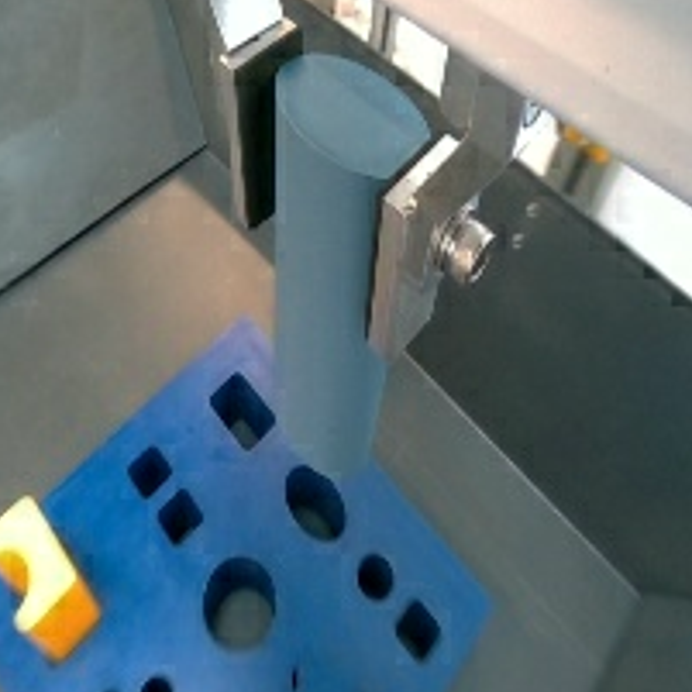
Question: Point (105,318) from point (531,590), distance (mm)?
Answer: 374mm

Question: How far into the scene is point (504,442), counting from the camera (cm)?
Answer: 43.1cm

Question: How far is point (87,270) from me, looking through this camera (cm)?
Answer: 46.8cm

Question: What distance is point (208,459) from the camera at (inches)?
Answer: 13.7in

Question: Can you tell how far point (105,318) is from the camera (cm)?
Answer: 44.7cm

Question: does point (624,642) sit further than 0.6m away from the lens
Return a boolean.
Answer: false

